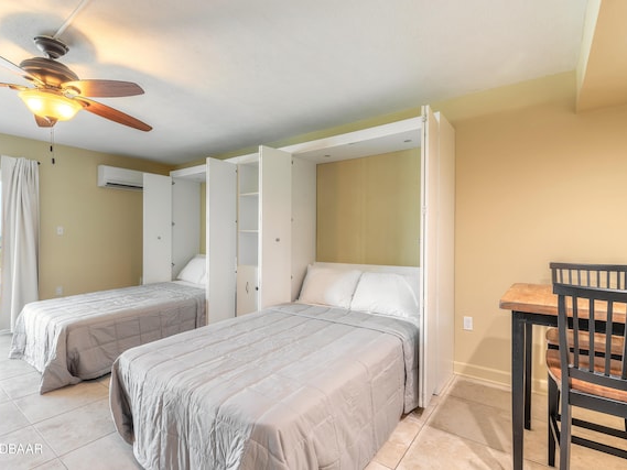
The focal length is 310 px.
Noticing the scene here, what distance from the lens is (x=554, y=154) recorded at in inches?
89.8

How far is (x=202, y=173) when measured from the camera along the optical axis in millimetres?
4037

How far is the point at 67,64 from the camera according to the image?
205cm

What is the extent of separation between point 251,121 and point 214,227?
3.94 feet

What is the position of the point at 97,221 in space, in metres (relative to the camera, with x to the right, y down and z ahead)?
(-3.05, -0.19, 4.29)

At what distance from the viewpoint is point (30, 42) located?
180cm

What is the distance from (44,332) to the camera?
256 cm

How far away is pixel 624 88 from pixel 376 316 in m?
2.11

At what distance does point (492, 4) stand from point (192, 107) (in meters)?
2.36

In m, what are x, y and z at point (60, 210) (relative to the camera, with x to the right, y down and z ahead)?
(-3.30, -0.32, 3.95)

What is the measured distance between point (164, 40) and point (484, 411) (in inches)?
123

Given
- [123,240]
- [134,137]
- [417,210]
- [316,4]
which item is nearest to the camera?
[316,4]

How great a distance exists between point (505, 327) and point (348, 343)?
4.64 feet

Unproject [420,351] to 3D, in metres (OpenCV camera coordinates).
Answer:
(0.73, 0.80, 2.12)

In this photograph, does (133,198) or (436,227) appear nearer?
(436,227)

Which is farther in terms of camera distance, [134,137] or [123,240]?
[123,240]

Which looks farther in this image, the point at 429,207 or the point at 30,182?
the point at 30,182

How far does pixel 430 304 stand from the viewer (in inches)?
84.1

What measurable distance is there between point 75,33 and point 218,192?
6.12ft

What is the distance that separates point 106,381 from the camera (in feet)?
8.40

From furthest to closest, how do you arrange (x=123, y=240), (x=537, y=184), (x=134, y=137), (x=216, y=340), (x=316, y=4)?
(x=123, y=240), (x=134, y=137), (x=537, y=184), (x=216, y=340), (x=316, y=4)

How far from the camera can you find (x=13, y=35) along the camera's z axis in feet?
5.68

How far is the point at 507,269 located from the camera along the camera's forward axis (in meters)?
2.44
